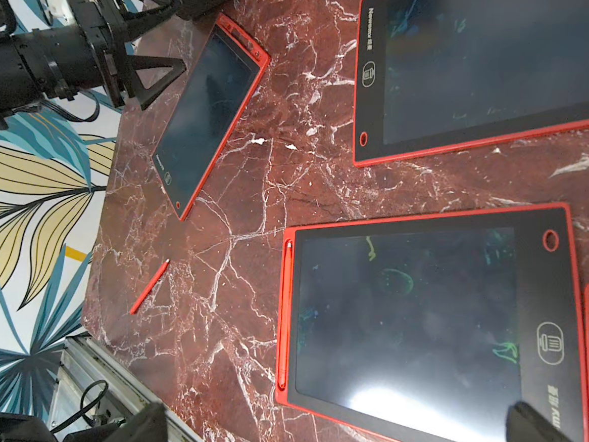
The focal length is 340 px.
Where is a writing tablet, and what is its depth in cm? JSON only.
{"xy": [206, 120], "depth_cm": 43.5}
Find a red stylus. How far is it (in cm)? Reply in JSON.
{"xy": [150, 286], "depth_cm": 47.0}
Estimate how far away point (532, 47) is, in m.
0.212
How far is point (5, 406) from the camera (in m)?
0.585
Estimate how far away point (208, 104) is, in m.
0.436
